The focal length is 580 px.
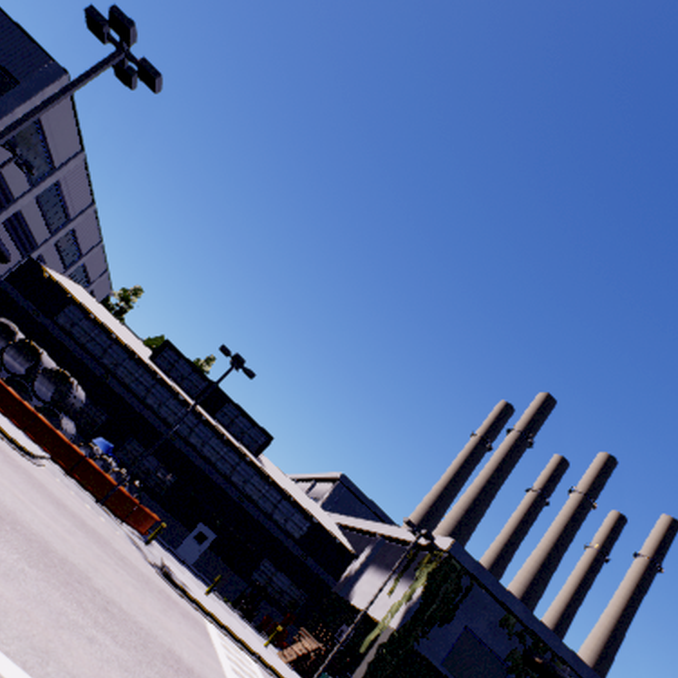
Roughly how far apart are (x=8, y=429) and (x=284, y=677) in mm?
15954

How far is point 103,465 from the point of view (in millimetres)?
36486

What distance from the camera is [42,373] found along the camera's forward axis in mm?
30283

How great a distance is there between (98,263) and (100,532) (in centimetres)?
4199

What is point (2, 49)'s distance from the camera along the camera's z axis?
31.1 meters

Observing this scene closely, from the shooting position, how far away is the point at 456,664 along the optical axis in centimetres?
3161

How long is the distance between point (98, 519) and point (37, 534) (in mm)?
11346

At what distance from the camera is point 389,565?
3806 centimetres

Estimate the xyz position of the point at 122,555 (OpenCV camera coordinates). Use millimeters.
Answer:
(-7999, 8016, 20700)

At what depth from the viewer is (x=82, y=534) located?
60.0ft

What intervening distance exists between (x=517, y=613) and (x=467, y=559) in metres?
4.29

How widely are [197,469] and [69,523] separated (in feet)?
66.3

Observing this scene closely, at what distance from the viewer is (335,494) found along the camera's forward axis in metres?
61.4

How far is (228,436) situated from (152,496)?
629 centimetres

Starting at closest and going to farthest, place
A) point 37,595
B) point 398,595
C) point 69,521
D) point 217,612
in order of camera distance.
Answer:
1. point 37,595
2. point 69,521
3. point 217,612
4. point 398,595

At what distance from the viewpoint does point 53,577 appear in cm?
1153

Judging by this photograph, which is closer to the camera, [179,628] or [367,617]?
[179,628]

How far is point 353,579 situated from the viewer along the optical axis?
40169mm

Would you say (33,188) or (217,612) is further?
(33,188)

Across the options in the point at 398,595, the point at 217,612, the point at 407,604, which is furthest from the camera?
the point at 398,595

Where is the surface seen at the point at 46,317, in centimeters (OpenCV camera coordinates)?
(-1918, -130, 3739)

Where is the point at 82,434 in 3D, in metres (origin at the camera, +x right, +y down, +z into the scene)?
(-16.55, 6.26, 36.51)

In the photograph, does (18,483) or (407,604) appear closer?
(18,483)
